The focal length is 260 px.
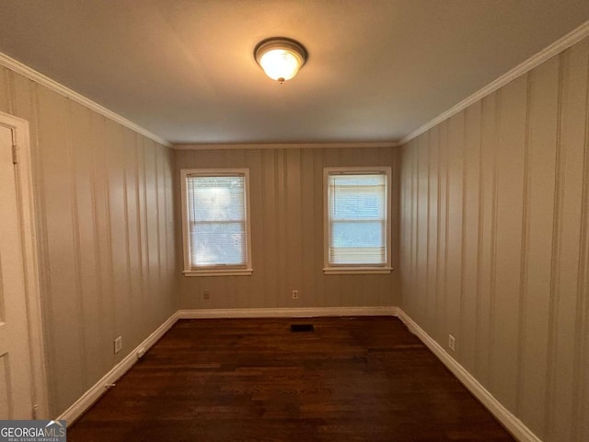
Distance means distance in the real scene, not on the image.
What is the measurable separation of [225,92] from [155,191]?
5.84ft

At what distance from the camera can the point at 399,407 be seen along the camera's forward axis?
2053 mm

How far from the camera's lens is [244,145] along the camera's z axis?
3668 millimetres

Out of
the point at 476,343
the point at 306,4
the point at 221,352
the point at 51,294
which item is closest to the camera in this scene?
the point at 306,4

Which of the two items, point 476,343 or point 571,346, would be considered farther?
point 476,343

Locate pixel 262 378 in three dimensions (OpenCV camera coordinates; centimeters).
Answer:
(-29, 145, 242)

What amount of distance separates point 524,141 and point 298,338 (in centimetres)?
282

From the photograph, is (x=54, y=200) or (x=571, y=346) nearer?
(x=571, y=346)

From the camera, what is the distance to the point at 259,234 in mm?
3756

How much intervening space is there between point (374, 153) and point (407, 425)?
3.04 metres

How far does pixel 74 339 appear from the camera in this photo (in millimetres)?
1963

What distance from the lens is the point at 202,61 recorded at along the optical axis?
5.22ft

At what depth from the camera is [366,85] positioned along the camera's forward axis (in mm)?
1930

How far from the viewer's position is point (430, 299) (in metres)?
2.90

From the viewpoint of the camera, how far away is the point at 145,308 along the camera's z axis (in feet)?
9.71

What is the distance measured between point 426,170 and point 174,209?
3284mm

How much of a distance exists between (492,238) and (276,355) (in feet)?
7.47

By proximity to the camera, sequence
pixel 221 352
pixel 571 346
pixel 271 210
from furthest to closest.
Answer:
pixel 271 210, pixel 221 352, pixel 571 346

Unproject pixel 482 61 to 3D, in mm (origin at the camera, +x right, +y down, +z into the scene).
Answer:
(1167, -990, 1627)

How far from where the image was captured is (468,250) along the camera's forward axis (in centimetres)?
223

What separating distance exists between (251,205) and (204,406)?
7.72ft

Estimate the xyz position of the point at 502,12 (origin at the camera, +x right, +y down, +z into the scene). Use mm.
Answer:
(964, -964, 1214)

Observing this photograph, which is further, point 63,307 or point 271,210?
point 271,210
